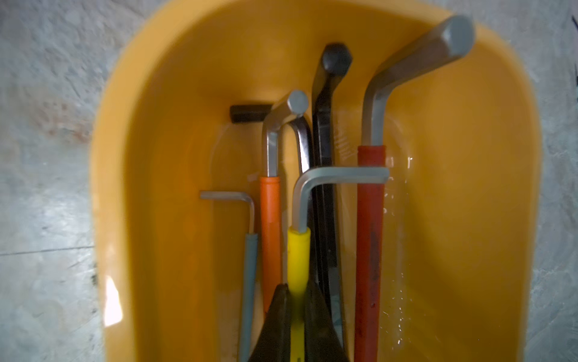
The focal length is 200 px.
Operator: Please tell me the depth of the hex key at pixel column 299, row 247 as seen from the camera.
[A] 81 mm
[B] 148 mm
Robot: [A]
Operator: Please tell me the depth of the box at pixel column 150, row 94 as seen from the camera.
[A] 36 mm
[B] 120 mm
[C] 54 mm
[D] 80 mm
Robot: [C]
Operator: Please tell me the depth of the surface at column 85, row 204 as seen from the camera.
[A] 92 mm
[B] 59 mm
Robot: [A]
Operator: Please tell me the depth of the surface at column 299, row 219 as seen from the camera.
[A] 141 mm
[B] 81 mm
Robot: [B]
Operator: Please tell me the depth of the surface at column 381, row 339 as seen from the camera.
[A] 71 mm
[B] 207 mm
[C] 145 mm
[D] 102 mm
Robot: [C]
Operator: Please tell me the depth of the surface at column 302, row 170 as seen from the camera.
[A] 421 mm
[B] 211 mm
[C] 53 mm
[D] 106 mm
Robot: [D]
